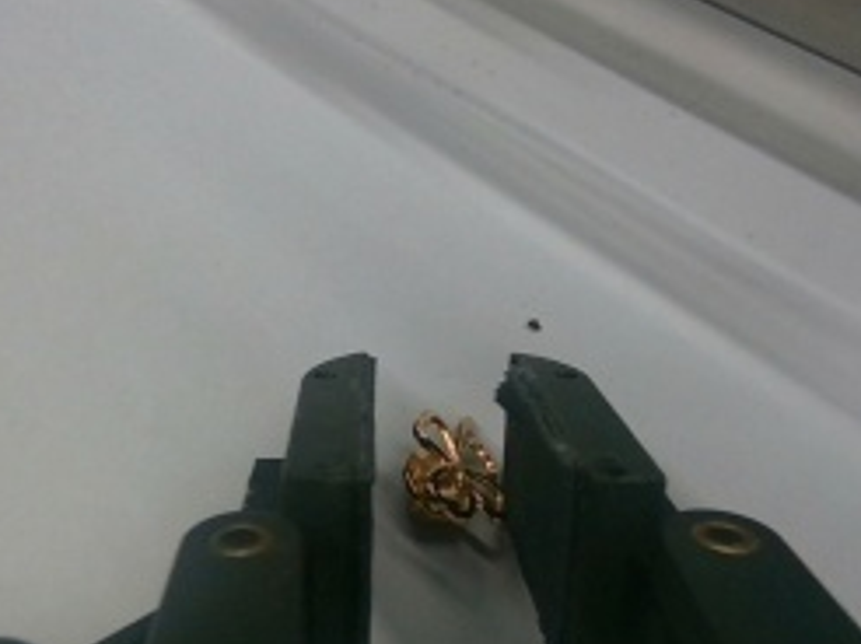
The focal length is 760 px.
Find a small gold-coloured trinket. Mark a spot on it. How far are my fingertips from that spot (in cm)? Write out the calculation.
Where the fingertips would meet: at (433, 421), depth ~ 11.2 cm
Small gold-coloured trinket: at (453, 488), depth ~ 10.8 cm
Ahead = object depth - fingertip depth = 10.8 - 11.2 = -0.4 cm
Right of the fingertips ~ 0.2 cm
Down from the fingertips ~ 0.9 cm
Distance = sqrt(ahead**2 + right**2 + down**2) = sqrt((-0.4)**2 + 0.2**2 + 0.9**2) = 1.0 cm
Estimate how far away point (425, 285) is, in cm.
12.9
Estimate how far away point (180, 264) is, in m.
0.133
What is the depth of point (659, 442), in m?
0.115
